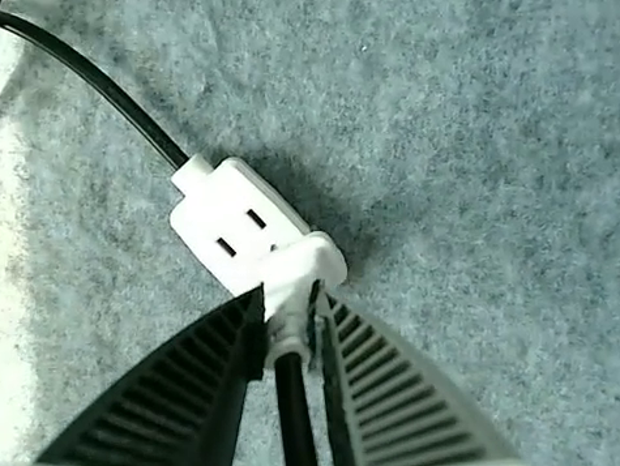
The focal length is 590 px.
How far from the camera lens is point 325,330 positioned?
12.3cm

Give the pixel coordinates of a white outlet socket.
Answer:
[231, 213]

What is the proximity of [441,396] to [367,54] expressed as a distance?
0.106 m

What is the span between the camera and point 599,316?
18.9cm

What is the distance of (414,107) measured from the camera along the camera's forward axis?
17.1cm

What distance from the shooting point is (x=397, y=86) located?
170 millimetres

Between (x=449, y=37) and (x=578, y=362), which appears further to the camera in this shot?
(x=578, y=362)

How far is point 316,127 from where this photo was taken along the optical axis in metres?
0.177

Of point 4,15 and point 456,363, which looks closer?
point 4,15

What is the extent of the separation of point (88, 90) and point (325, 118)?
7.4cm

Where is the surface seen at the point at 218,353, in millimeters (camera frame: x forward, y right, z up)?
(111, -17, -23)

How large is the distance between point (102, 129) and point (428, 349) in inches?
5.05

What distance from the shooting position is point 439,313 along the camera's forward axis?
195mm

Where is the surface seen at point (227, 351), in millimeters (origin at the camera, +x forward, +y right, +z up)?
(111, -16, -22)

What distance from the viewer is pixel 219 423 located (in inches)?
3.89

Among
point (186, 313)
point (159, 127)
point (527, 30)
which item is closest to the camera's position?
point (527, 30)

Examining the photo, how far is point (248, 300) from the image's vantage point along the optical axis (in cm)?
13.1

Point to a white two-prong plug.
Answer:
(300,272)

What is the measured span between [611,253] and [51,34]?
0.178 metres
